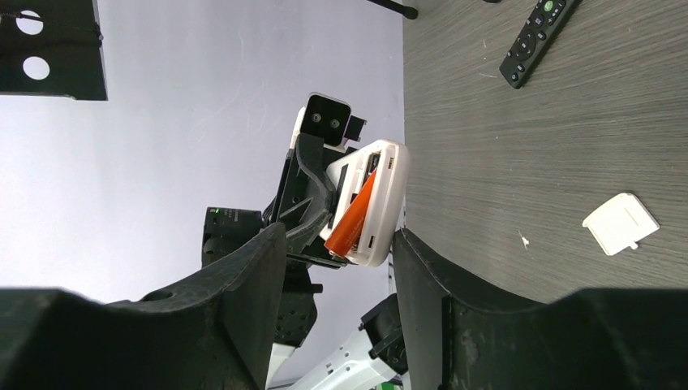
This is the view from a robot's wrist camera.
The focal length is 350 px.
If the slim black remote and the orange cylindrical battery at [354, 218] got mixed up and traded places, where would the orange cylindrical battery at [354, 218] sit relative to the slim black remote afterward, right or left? right
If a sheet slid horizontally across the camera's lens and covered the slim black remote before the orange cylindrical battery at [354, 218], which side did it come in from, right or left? right
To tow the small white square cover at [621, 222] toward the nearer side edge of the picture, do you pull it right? yes
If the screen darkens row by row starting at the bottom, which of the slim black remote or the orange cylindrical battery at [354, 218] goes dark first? the orange cylindrical battery
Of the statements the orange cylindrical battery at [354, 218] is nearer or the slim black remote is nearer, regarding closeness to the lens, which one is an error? the slim black remote is nearer
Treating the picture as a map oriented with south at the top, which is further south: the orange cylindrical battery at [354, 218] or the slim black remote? the slim black remote
